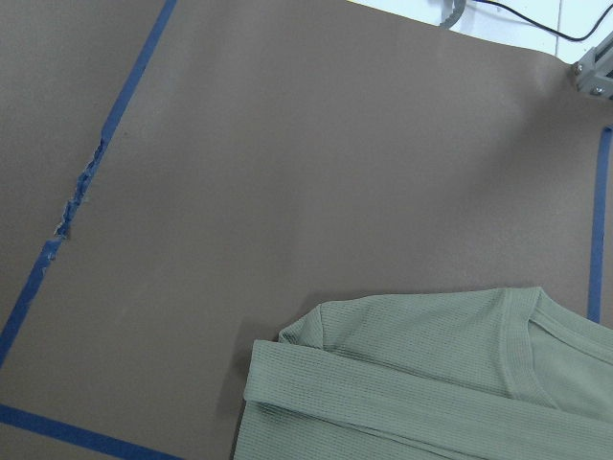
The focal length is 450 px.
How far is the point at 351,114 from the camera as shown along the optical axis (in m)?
0.372

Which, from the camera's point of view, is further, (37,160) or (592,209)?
(592,209)

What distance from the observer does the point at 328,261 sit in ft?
1.085

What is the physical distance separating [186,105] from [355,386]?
0.252 m

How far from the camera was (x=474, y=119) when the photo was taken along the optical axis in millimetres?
382

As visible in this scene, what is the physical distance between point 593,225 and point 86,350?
0.393m

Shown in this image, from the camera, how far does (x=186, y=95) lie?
1.191 ft

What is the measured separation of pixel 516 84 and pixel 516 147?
6.4 centimetres

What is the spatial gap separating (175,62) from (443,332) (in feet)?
0.991

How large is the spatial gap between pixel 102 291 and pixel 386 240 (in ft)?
0.680

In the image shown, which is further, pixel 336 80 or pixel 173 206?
pixel 336 80

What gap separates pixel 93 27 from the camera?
375 mm

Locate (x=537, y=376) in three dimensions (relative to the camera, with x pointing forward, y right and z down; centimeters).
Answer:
(31.5, 16.4, 10.2)

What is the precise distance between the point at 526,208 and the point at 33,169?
15.08 inches

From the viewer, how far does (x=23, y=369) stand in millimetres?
288

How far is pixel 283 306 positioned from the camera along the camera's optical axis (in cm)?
31.8

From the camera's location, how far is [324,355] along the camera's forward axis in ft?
1.005

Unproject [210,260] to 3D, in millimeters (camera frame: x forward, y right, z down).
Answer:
(322, -70, 20)

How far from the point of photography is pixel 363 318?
319mm

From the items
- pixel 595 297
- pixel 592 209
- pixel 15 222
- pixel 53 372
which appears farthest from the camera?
pixel 592 209

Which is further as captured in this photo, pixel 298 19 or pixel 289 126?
pixel 298 19

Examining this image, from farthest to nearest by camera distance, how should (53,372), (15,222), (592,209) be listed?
(592,209) > (15,222) > (53,372)

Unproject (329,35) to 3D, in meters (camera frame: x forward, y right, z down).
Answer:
(0.395, 0.020, -0.174)
